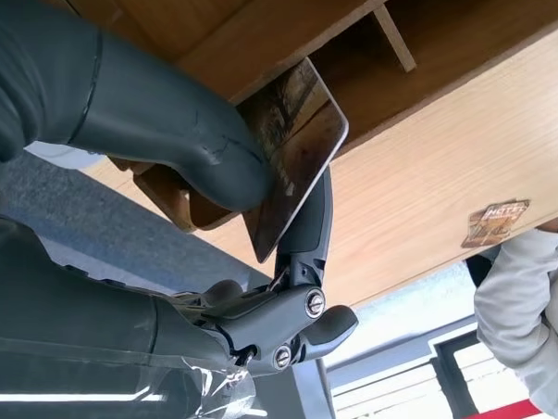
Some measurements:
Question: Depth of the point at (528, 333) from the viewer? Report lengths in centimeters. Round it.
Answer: The point at (528, 333) sits about 81 cm away.

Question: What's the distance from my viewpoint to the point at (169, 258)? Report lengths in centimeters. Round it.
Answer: 177 cm or so.

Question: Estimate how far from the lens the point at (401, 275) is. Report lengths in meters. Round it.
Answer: Roughly 0.54 m from the viewpoint.

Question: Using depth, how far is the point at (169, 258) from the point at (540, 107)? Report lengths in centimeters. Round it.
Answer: Around 163 cm.

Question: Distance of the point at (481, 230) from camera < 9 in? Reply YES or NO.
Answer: NO

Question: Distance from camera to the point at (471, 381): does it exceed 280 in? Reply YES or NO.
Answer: NO

